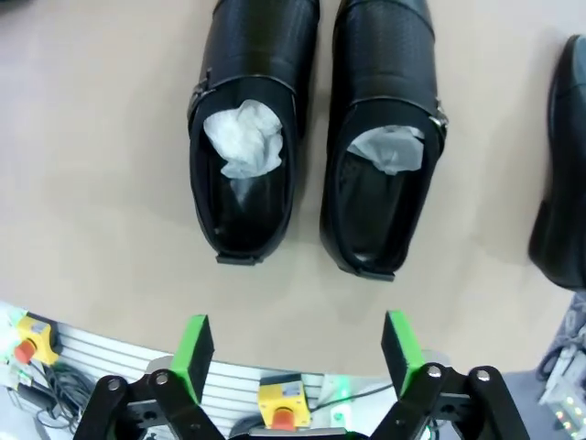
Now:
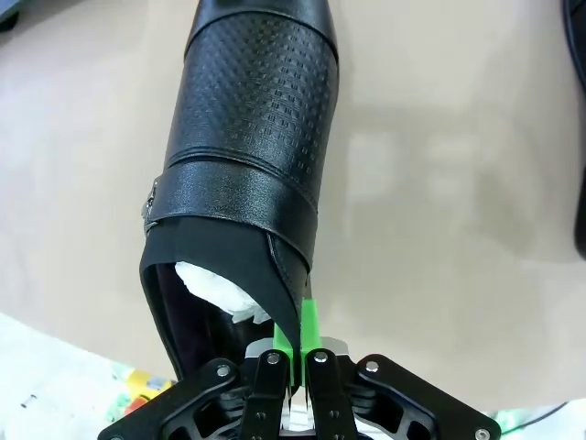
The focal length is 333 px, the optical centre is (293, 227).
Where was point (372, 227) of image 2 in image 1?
[147, 202]
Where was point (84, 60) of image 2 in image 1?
out of view
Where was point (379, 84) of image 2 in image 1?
[155, 98]
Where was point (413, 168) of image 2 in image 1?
[174, 160]
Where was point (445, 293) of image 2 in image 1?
[204, 256]
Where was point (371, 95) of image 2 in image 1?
[149, 106]
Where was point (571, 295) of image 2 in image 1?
[329, 273]
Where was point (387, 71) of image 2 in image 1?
[162, 88]
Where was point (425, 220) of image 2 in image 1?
[183, 199]
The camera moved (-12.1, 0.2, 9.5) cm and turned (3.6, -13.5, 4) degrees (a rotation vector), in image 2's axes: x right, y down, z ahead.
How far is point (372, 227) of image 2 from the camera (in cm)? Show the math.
In image 1: (147, 202)
Lens distortion: too large to triangulate
Depth ≈ 22.6 cm
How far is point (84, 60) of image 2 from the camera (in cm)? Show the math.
In image 1: out of view, so can't triangulate
Depth ≈ 23.7 cm
